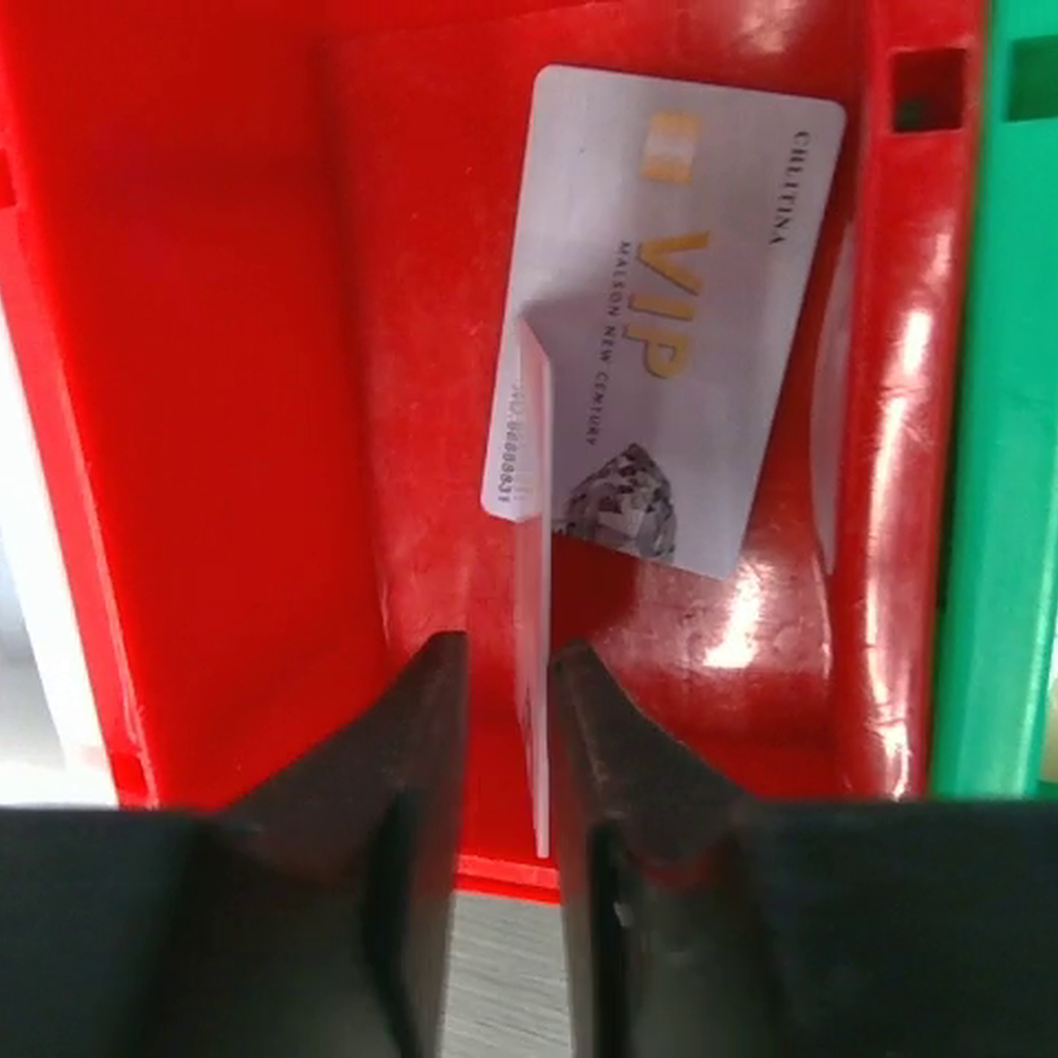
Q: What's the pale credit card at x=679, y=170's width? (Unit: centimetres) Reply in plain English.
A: Width-wise, the pale credit card at x=679, y=170 comes in at 5.2 cm.
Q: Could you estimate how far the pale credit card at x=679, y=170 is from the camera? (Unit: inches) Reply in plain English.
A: The pale credit card at x=679, y=170 sits 6.4 in from the camera.
